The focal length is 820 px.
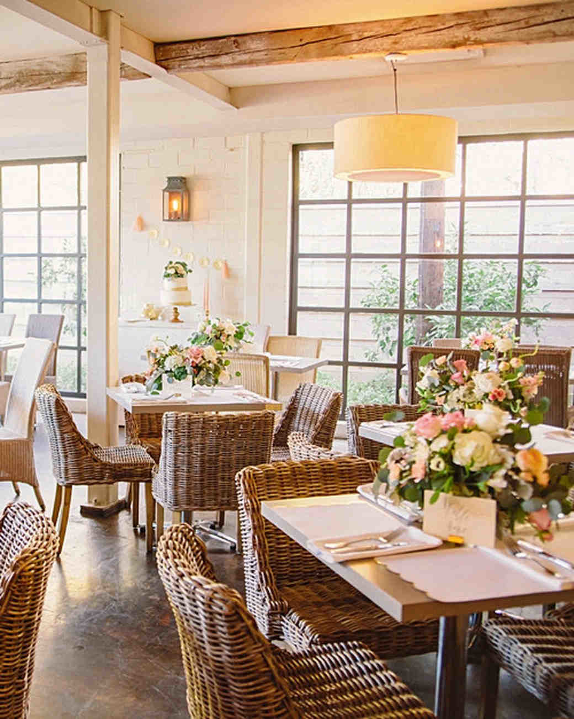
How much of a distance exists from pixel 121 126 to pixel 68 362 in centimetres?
271

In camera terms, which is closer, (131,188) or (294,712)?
(294,712)

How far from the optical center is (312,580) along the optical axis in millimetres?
2713

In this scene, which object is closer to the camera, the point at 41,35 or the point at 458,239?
the point at 41,35

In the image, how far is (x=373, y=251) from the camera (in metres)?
7.45

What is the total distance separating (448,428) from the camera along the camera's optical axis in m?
2.04

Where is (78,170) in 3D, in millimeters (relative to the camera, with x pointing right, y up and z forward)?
(-2175, 1967, 8578)

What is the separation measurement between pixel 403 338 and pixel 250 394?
2937 mm

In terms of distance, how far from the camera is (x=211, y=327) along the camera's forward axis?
4688 mm

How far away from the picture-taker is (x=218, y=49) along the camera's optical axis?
17.9ft

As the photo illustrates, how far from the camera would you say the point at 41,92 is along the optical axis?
7.55 m

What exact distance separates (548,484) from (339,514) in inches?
23.2

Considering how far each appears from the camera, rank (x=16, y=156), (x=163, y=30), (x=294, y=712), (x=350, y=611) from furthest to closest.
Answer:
(x=16, y=156) → (x=163, y=30) → (x=350, y=611) → (x=294, y=712)

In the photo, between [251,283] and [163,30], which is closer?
[163,30]

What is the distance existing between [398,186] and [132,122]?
2.42m

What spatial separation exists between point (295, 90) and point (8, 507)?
5.16 meters

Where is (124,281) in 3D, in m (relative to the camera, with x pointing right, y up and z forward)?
(-1.61, 0.77, 8.16)

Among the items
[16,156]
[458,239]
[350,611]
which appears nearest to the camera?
[350,611]

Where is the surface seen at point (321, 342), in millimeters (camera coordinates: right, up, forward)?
(295, 144, 7039)

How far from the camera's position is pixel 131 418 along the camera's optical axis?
5.14m

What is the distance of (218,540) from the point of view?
15.0 feet

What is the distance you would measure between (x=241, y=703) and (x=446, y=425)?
0.82 meters

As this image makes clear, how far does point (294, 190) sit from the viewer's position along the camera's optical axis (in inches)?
301
